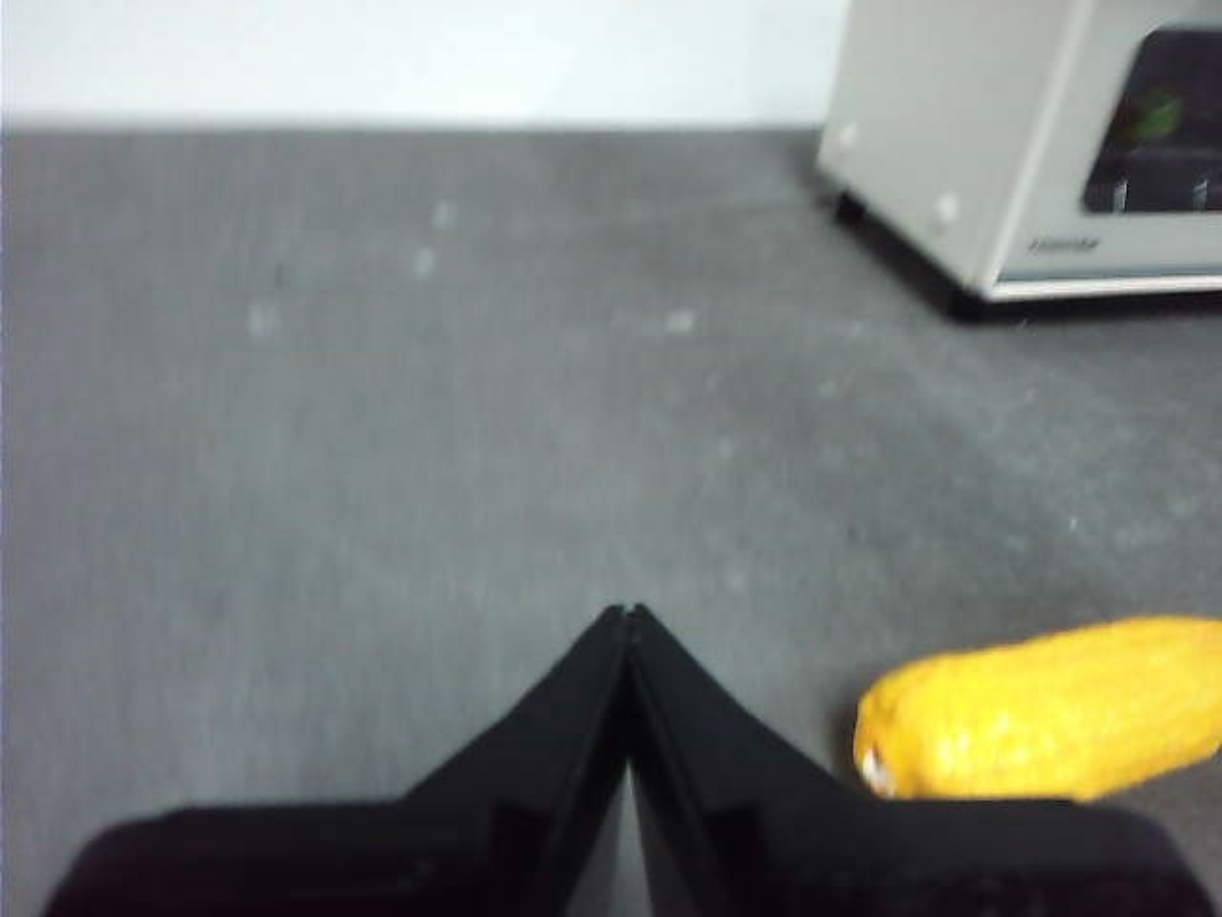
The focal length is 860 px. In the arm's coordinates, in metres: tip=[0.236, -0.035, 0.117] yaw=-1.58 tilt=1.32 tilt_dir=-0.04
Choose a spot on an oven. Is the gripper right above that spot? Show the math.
Oven: pixel (1032, 144)
Going straight down, the gripper lands: below the picture
Error right in the picture ≈ 0.188 m
Error up in the picture ≈ 0.327 m
Picture right, in the arm's axes = (cos(yaw), sin(yaw)) = (cos(-1.58), sin(-1.58)) = (-0.009, -1.000)
Picture up, in the arm's axes = (-sin(yaw), cos(yaw)) = (1.000, -0.009)
Move = error right × picture right + error up × picture up = 0.188 × (-0.009, -1.000) + 0.327 × (1.000, -0.009) = (0.325, -0.191) m
New position = tip + move = (0.236, -0.035) + (0.325, -0.191) = (0.561, -0.226) m
Length of the move = √(0.325² + (-0.191)²) = 0.377 m
Lined up (within 0.02 m)? 0.377 ≥ 0.02, so no
